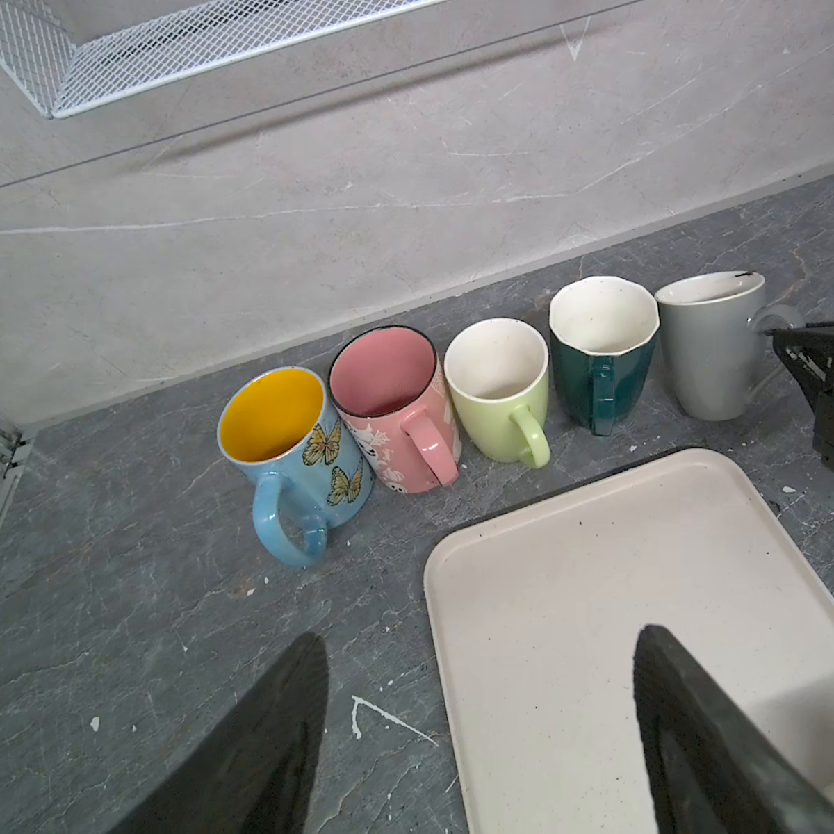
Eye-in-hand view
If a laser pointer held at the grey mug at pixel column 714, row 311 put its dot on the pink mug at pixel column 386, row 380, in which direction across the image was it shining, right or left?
left

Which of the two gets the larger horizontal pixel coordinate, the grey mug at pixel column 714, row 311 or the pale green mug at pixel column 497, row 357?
the grey mug

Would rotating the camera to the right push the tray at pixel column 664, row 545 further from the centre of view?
no

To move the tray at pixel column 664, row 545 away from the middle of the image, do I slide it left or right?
right

